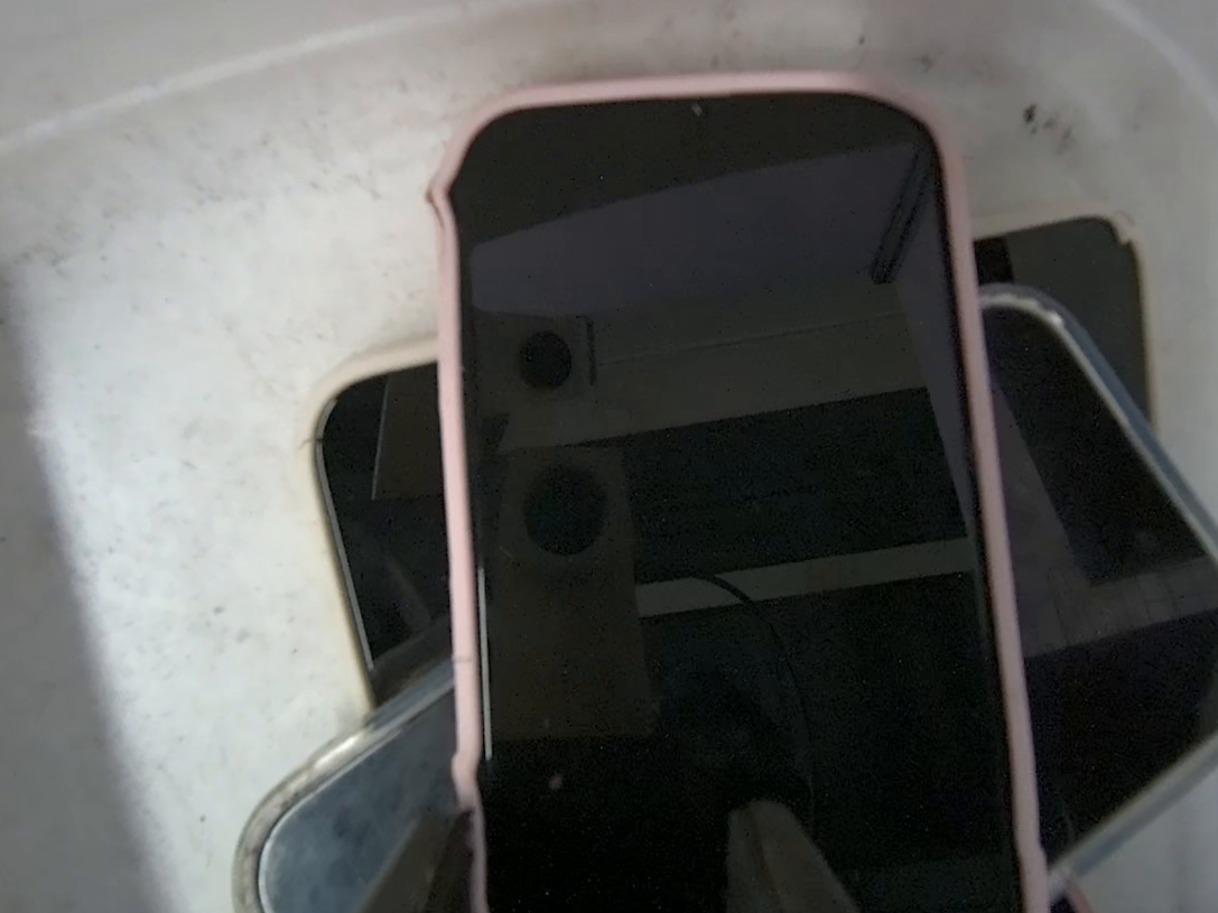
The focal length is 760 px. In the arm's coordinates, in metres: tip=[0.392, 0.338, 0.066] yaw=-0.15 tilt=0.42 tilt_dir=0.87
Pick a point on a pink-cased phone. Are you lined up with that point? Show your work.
Pink-cased phone: pixel (462, 541)
Where the gripper would land: (594, 842)
Gap right in the image ≈ -0.015 m
Gap up in the image ≈ 0.035 m
Image right, in the arm's axes = (cos(yaw), sin(yaw)) = (cos(-0.15), sin(-0.15)) = (0.989, -0.149)
Image up, in the arm's axes = (-sin(yaw), cos(yaw)) = (0.149, 0.989)
Move = gap right × image right + gap up × image up = -0.015 × (0.989, -0.149) + 0.035 × (0.149, 0.989) = (-0.010, 0.037) m
Target = tip + move = (0.392, 0.338) + (-0.010, 0.037) = (0.382, 0.375) m
Distance to move = √((-0.010)² + 0.037²) = 0.038 m
Lined up (within 0.02 m)? 0.038 ≥ 0.02, so no
